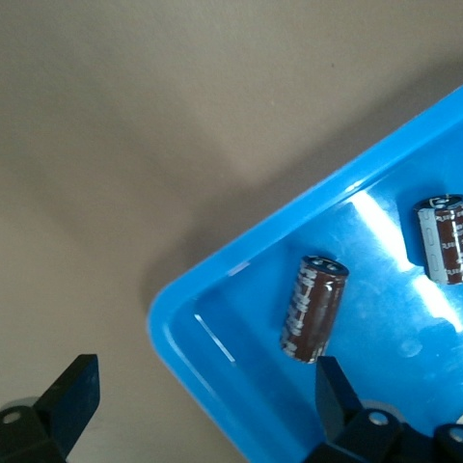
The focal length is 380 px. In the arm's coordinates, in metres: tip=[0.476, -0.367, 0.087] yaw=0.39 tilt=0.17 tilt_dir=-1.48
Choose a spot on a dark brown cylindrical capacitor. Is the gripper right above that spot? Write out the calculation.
Dark brown cylindrical capacitor: pixel (320, 280)
Spot straight below the gripper: (222, 293)
Error right in the picture ~ 0.059 m
Error up in the picture ~ 0.022 m
Picture right, in the arm's axes = (cos(yaw), sin(yaw)) = (cos(0.39), sin(0.39)) = (0.925, 0.380)
Picture up, in the arm's axes = (-sin(yaw), cos(yaw)) = (-0.380, 0.925)
Move = error right * picture right + error up * picture up = 0.059 * (0.925, 0.380) + 0.022 * (-0.380, 0.925) = (0.046, 0.043) m
Target = tip + move = (0.476, -0.367) + (0.046, 0.043) = (0.522, -0.324) m
Length of the move = sqrt(0.046**2 + 0.043**2) = 0.063 m
Lined up (within 0.02 m)? 0.063 >= 0.02, so no
